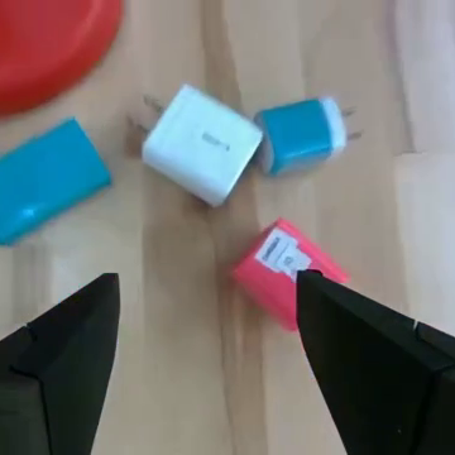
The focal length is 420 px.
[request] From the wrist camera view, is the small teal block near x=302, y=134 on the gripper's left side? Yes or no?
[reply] No.
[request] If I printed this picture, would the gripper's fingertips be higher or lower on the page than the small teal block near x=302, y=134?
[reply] Lower.
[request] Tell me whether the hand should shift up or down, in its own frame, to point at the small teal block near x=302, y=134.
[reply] Up.
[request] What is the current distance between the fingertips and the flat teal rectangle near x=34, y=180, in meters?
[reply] 0.127 m.
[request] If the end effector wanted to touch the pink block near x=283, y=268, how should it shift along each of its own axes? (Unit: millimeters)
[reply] 36 mm right / 26 mm down / 70 mm forward.
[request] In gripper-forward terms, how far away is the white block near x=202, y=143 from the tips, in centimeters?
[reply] 10.1 cm.
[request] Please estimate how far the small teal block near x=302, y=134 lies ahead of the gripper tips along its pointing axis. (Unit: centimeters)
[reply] 10.5 cm.
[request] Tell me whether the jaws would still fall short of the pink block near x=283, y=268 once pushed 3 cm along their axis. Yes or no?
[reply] Yes.
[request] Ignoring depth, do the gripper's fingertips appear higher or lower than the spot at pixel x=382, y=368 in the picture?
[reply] Higher.
